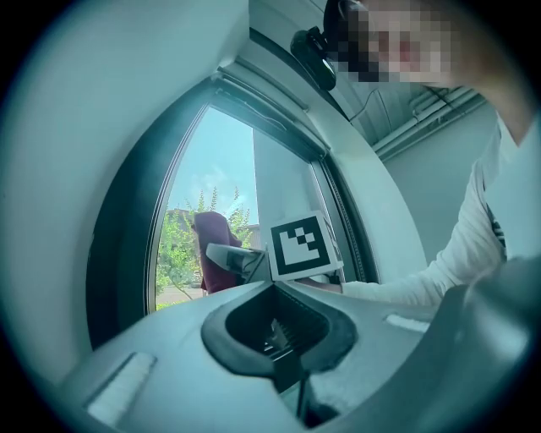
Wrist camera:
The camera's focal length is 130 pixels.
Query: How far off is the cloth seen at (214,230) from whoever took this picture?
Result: It's about 206 mm away.
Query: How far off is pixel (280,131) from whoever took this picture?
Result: It's about 553 mm away.
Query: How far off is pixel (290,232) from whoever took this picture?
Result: It's about 129 mm away.
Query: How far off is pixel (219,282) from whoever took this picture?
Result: It's about 168 mm away.
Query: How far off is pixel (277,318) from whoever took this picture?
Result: It's about 95 mm away.
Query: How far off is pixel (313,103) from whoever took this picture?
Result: It's about 926 mm away.
